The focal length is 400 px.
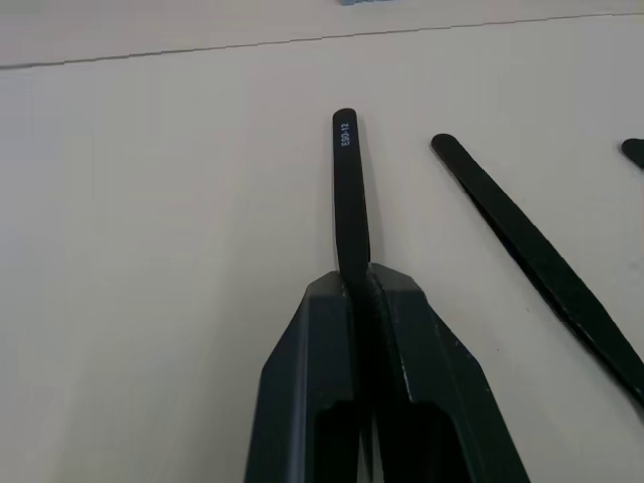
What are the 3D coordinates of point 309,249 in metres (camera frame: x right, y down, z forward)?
(-0.003, 0.002, 0.107)

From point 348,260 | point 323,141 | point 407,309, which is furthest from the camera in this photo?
point 323,141

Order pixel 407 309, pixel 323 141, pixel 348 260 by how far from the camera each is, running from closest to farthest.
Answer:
pixel 407 309
pixel 348 260
pixel 323 141

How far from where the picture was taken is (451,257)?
105 millimetres

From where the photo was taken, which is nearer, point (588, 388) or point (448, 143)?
point (588, 388)

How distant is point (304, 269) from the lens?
4.07 inches

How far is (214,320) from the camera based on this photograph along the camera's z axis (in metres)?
0.095

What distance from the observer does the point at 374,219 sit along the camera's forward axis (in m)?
0.115

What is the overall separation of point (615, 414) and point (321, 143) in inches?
4.17

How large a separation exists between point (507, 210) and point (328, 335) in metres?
0.071

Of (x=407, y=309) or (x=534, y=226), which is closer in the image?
(x=407, y=309)

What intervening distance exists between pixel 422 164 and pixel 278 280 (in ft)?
0.199

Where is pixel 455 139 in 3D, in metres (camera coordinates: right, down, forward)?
(0.044, -0.033, 0.130)

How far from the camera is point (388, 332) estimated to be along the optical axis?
0.225 ft

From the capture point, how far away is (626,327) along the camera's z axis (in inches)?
3.42

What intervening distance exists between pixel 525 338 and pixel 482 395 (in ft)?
0.115

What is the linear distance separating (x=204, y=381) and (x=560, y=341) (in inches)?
3.11

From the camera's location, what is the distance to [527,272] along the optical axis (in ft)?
0.330

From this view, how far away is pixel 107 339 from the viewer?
95 millimetres

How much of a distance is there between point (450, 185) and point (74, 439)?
114mm

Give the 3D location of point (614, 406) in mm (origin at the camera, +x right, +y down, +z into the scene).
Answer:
(59, 33, 79)

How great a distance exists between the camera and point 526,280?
99 millimetres

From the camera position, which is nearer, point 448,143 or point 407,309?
point 407,309
